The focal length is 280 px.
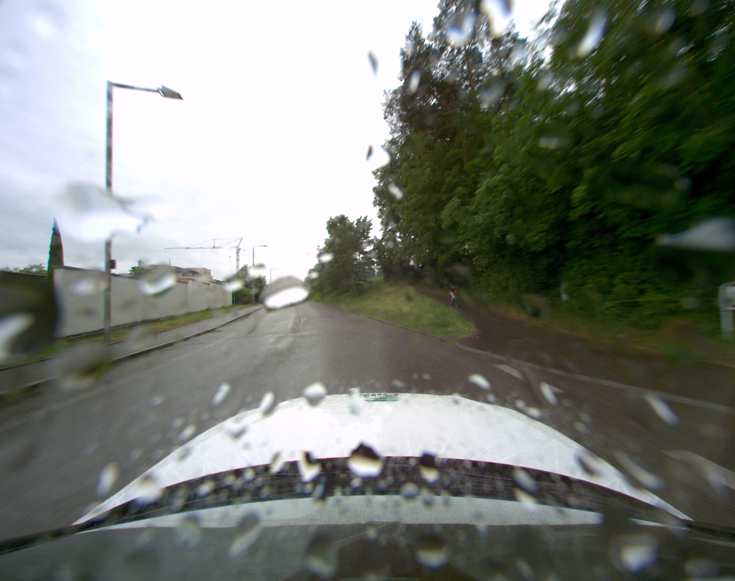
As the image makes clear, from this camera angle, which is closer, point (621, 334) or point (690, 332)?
point (690, 332)

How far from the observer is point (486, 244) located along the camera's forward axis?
1125cm

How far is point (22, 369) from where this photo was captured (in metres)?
5.71

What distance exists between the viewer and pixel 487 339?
720cm

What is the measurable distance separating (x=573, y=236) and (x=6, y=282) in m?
15.4

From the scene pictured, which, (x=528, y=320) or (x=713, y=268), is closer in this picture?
(x=713, y=268)

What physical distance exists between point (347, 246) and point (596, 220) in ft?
91.8

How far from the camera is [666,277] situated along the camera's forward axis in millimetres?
6000

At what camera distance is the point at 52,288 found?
8.39m

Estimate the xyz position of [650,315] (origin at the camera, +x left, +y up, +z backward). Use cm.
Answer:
(-638, -60, -631)

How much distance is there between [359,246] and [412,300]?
19951mm

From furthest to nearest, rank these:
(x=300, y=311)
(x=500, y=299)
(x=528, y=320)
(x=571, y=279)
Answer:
1. (x=300, y=311)
2. (x=500, y=299)
3. (x=528, y=320)
4. (x=571, y=279)

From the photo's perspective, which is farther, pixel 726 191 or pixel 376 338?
pixel 376 338

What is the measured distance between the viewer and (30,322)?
7.61 metres

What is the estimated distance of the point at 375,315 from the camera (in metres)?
14.7

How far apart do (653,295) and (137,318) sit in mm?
18812

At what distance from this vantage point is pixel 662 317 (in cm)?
617

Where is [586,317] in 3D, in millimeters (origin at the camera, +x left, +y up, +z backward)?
(-6005, -806, -7725)

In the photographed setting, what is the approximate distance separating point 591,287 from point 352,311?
14132 mm

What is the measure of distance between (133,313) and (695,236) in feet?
64.7

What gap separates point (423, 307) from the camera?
509 inches

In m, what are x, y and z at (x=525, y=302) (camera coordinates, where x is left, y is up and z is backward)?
(-6.17, -0.55, -11.10)

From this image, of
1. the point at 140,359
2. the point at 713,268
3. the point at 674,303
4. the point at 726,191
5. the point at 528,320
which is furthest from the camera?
the point at 528,320
